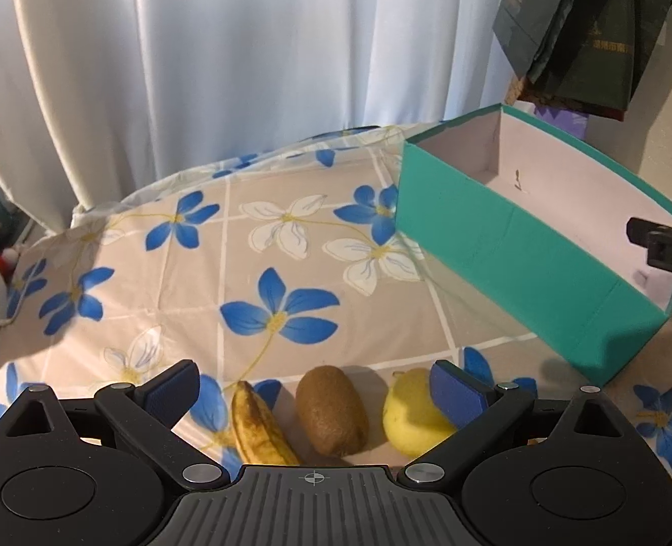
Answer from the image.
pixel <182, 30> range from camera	14.9in
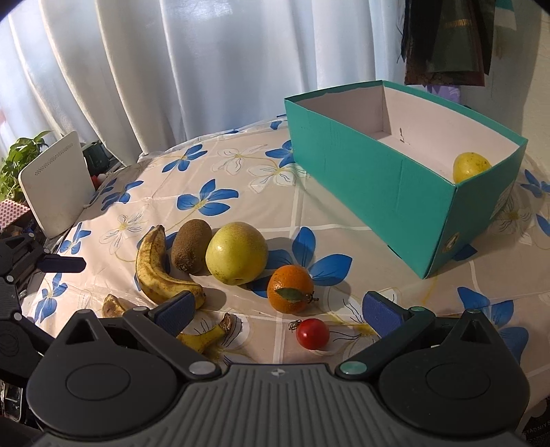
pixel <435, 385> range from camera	1.7in
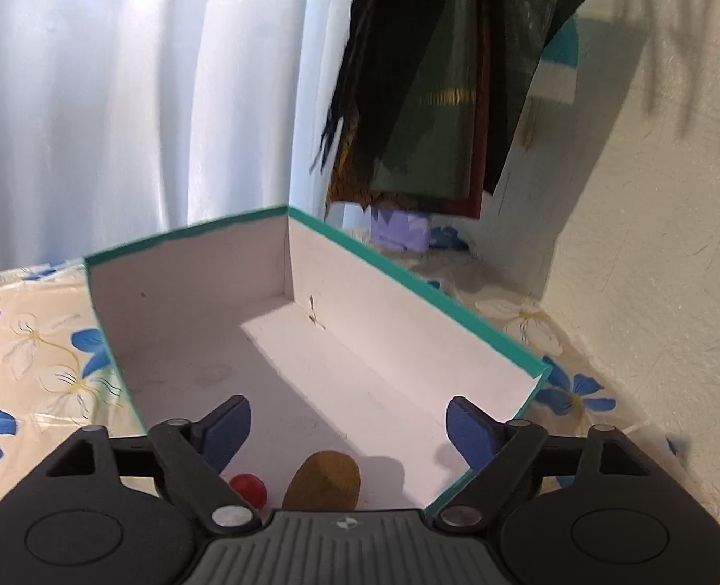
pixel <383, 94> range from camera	11.9in
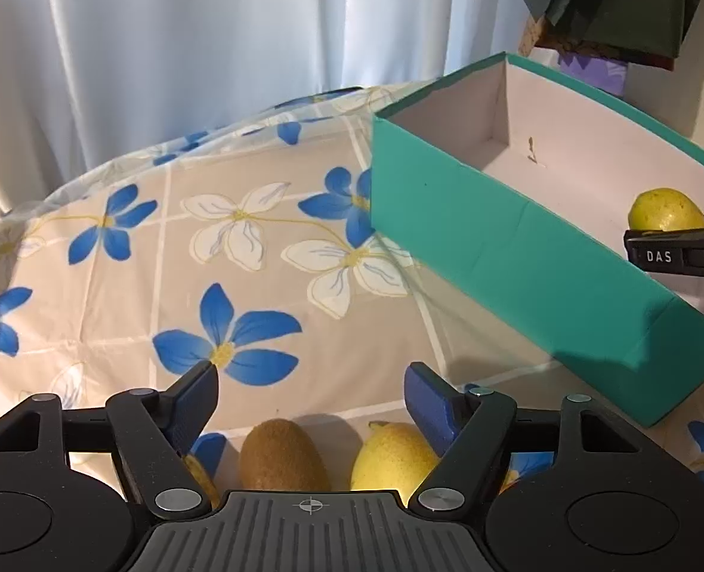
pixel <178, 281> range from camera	13.6in
